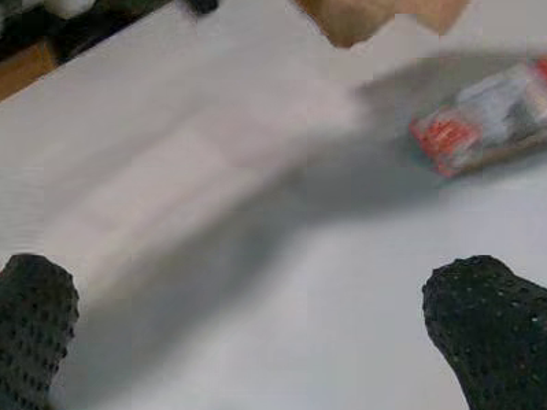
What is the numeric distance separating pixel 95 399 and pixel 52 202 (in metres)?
0.19

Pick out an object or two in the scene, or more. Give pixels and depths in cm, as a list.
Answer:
- red wrapper (536, 104): 28.1 cm

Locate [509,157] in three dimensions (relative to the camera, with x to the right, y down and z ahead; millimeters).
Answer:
(104, -21, 261)

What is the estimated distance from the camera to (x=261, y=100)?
0.39m

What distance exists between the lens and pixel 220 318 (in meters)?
0.23

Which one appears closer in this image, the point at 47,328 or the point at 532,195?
the point at 47,328

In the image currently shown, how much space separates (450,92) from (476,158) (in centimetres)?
6.0

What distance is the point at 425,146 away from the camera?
0.947ft

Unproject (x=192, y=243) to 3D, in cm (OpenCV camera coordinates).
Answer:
(-4.2, 2.0, 28.2)

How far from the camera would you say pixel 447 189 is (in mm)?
256

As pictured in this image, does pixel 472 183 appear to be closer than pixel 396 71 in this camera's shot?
Yes

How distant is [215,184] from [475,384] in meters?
0.24

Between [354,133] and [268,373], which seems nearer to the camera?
[268,373]

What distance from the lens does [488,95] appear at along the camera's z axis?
0.967 feet

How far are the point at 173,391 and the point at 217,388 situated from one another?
0.71 inches

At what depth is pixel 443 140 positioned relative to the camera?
28.3 cm

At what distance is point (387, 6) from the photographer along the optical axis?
0.25 meters

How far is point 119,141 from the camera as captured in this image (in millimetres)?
416
